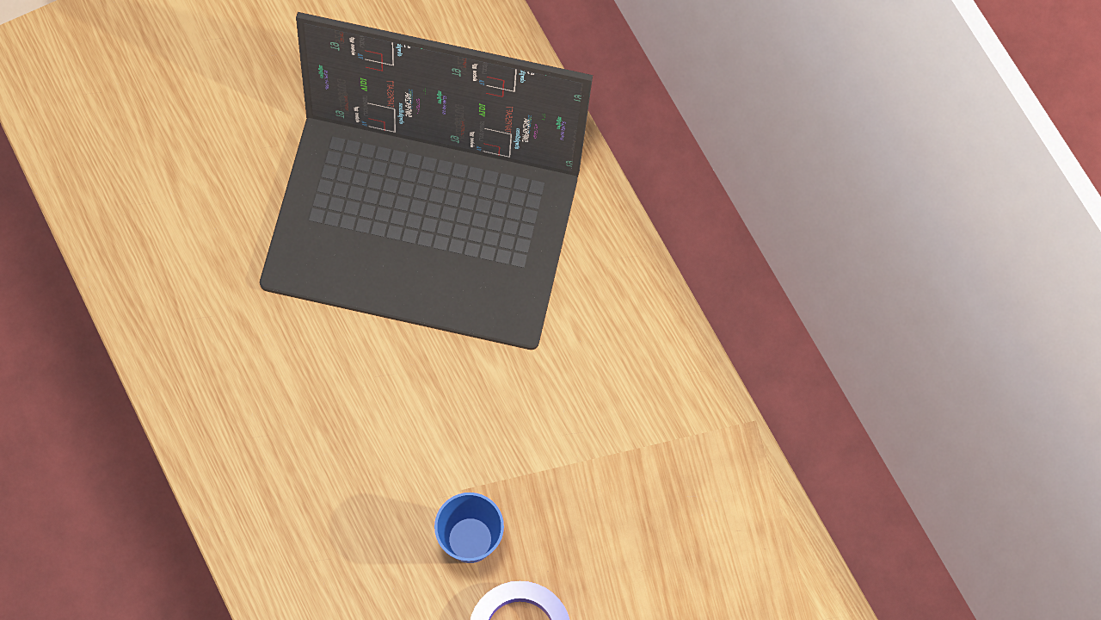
The laptop at (428, 182) is less than 0.98 m from camera, true? (Y/N) -> N.
Give the depth of the cup at (469, 527) relative to the camera. I need it in metres. -> Roughly 2.13 m.
I want to know how far the cup at (469, 527) is from the laptop at (428, 182). I need it in metres. -> Roughly 0.42 m.
How far does the camera sit from the spot at (400, 118) in metres? -> Roughly 2.22 m.
In three-dimensional space, how far apart are the spot at (999, 156) and the spot at (68, 128) in metres? -> Roughly 1.10 m.
Based on this photo, what's the distance between the spot at (950, 185) and the spot at (400, 118) in metres? -> Roughly 0.65 m.
distance camera the spot at (999, 156)
I need it in metres. -> Roughly 2.01 m.
Could you estimate how far the spot at (68, 128) is from the camera in metres? -> Roughly 2.27 m.
